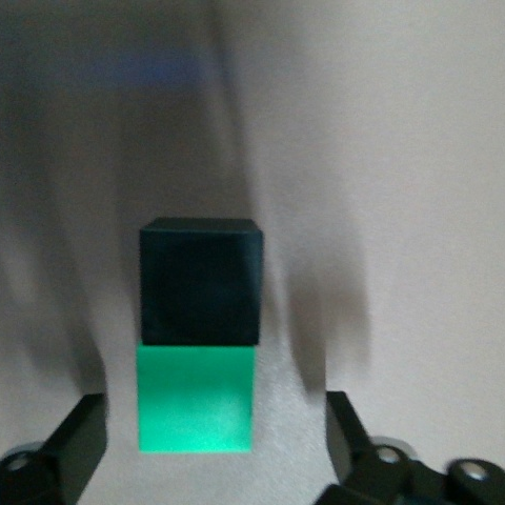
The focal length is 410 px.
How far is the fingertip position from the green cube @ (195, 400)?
The gap between the jaw tips and the green cube @ (195, 400) is about 1.6 in.
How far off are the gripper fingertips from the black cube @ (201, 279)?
The Euclidean distance from the gripper fingertips to the black cube @ (201, 279) is 2.7 in.
